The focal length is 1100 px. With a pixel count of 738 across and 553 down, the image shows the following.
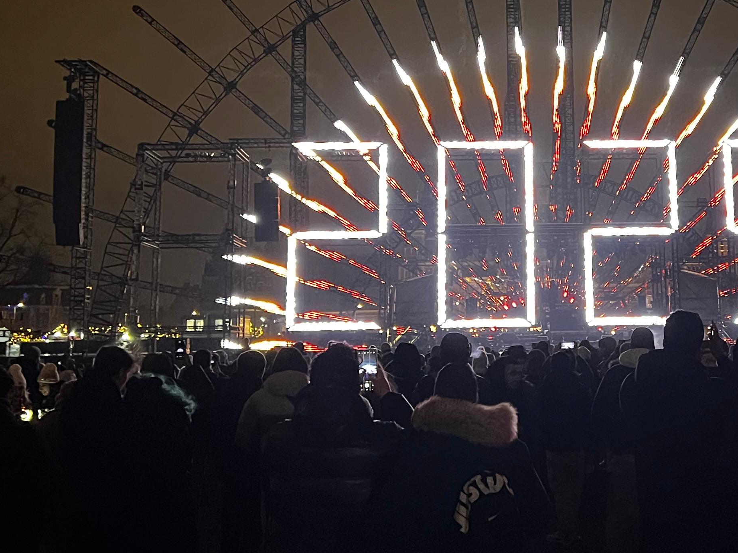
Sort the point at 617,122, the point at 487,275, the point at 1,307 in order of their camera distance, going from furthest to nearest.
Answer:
the point at 1,307 > the point at 487,275 > the point at 617,122

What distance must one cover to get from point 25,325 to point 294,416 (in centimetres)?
7072

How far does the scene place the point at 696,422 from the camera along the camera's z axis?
5.05 m

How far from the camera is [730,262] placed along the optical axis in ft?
104

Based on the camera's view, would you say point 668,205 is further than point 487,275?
No

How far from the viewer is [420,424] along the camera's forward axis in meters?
3.97

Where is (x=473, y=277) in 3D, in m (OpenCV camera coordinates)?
(4.20, 0.08, 44.42)

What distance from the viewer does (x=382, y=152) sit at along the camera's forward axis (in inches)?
1122

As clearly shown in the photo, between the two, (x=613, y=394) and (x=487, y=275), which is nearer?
(x=613, y=394)

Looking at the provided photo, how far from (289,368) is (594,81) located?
3231cm

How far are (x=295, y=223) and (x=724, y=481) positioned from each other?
96.4ft

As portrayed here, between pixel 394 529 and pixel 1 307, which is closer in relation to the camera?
pixel 394 529

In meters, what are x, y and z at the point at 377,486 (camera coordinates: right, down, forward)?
(0.04, 0.75, 4.10)

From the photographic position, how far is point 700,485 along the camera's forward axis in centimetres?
499

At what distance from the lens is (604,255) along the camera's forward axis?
48363 millimetres

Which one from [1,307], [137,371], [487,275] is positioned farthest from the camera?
[1,307]

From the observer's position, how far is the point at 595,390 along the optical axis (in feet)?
37.3

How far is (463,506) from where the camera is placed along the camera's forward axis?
3878mm

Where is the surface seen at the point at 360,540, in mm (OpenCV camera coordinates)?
(-21, 936, 4105)

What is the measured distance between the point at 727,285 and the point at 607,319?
11809 millimetres

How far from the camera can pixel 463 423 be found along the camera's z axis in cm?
391

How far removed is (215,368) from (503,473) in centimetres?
1244

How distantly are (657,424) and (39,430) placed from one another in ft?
12.7
